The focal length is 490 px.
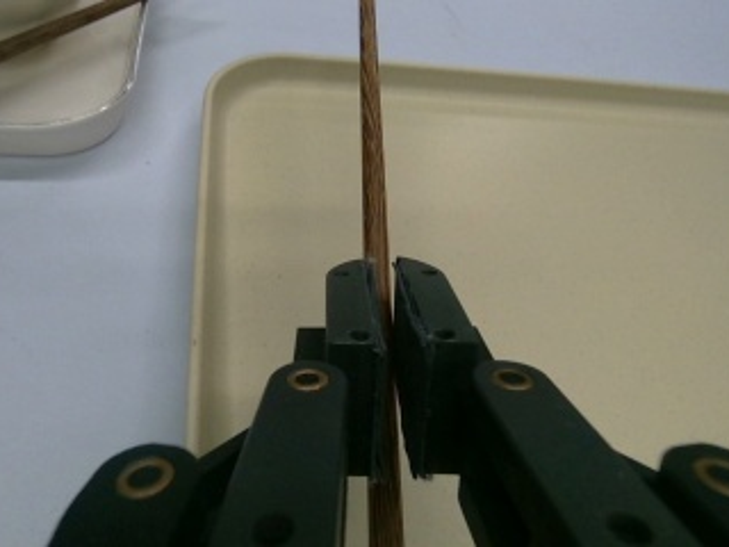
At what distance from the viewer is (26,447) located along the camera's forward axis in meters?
0.110

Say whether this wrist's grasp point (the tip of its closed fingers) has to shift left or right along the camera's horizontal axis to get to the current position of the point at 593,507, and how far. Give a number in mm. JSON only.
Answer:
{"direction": "right", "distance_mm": 20}

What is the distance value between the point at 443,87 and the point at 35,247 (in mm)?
176

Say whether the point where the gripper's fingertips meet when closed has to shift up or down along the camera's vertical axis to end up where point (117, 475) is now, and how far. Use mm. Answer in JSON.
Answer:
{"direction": "down", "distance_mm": 16}

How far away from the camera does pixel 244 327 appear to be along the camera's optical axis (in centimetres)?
13.8

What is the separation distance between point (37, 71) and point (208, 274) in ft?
0.401

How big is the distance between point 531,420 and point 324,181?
0.131 m

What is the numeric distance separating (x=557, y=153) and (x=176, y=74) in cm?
16.7

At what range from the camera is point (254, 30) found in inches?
9.25

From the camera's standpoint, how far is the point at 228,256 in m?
0.150

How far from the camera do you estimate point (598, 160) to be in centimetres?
22.4

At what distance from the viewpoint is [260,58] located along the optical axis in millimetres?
197

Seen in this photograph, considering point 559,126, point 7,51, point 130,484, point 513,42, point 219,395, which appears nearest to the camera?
point 130,484

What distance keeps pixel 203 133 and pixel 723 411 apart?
0.613 feet

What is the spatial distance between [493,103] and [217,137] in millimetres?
129

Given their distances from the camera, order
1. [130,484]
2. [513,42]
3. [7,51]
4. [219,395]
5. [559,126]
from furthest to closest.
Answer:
1. [513,42]
2. [559,126]
3. [7,51]
4. [219,395]
5. [130,484]

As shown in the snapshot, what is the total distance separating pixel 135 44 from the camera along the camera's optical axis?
0.188m

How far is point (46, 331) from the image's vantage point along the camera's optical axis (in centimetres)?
12.7

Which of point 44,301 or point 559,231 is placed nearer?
point 44,301

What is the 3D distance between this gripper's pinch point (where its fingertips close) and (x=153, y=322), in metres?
0.067

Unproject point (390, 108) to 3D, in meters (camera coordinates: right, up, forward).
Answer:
(0.011, 0.071, 0.214)

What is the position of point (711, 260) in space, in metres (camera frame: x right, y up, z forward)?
(0.134, 0.005, 0.199)

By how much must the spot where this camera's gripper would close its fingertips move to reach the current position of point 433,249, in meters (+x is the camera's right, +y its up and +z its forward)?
(0.021, 0.015, 0.058)

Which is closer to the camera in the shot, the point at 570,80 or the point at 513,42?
the point at 570,80

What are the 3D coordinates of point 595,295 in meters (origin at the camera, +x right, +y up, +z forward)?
(0.079, -0.007, 0.174)

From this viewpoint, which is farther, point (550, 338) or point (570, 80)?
point (570, 80)

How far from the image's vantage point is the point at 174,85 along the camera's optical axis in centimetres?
19.8
